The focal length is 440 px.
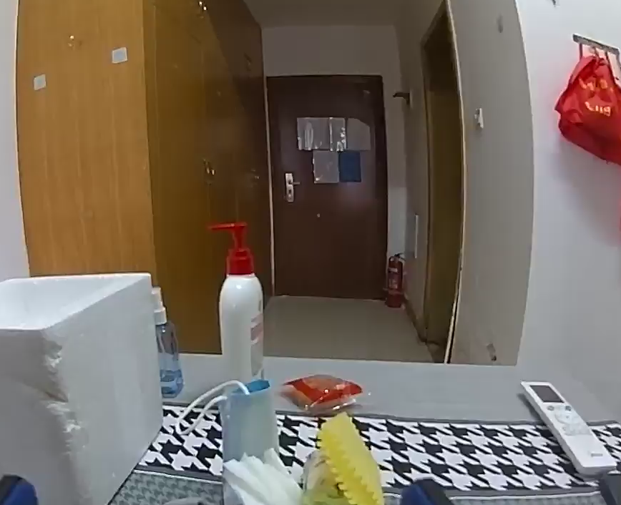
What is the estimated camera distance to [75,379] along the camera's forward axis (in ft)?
0.810

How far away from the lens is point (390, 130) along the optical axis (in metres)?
3.795

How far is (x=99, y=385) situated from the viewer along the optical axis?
0.278m

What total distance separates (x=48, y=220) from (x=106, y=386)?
4.900ft

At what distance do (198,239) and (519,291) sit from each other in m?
1.372

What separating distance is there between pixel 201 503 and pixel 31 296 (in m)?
0.303

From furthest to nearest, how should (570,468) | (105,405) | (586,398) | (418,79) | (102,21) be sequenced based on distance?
1. (418,79)
2. (102,21)
3. (586,398)
4. (570,468)
5. (105,405)

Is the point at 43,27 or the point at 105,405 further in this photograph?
the point at 43,27

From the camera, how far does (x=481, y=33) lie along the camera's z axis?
1.567 metres

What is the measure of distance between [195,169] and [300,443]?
1731 mm

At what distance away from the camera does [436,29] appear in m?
2.252

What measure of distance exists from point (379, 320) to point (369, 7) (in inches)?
101.58

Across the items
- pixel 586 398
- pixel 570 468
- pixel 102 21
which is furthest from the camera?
pixel 102 21

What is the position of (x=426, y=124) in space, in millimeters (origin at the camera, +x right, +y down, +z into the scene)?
(793, -871, 2794)

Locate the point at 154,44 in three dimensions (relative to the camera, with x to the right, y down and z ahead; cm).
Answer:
(-53.1, -82.0, 146.5)

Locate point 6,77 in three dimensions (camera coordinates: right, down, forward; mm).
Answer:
(-1125, -784, 1347)

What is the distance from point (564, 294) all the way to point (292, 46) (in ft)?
10.904

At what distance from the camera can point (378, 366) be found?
1.906ft

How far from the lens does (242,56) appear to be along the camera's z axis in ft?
9.794

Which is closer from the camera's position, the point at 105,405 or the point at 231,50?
the point at 105,405

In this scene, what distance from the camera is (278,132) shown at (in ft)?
12.687

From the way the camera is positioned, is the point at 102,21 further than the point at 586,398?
Yes

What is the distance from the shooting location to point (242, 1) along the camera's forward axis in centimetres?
300.0
